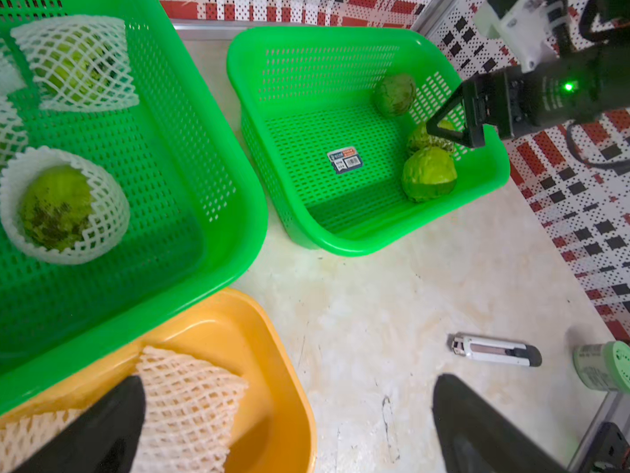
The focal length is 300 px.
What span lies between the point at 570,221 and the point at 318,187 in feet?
1.805

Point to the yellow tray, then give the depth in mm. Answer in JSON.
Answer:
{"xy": [295, 421], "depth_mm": 259}

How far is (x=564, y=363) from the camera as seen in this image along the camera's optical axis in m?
0.507

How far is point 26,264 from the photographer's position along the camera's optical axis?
23.4cm

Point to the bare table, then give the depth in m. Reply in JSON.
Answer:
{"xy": [387, 282], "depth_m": 0.408}

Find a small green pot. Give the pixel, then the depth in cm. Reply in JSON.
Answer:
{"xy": [610, 367], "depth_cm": 47.7}

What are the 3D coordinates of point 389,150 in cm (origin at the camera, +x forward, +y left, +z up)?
(49.3, -11.9, 13.2)

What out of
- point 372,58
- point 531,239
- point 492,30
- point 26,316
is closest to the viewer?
point 26,316

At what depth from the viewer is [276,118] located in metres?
0.415

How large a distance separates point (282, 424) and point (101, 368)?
162mm

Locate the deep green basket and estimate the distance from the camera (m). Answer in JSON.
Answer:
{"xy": [227, 154], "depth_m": 0.255}

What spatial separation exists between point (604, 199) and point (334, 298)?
22.12 inches

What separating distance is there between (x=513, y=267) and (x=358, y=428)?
1.257ft

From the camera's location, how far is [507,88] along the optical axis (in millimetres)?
301

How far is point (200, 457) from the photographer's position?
0.758 feet

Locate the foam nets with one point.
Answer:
(190, 402)

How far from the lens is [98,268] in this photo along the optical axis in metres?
0.258

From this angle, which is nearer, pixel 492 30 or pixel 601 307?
pixel 492 30

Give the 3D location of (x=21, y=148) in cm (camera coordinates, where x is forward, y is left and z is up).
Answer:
(22.0, 24.1, 6.7)

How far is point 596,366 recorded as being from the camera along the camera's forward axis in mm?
490

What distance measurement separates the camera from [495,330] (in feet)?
1.522
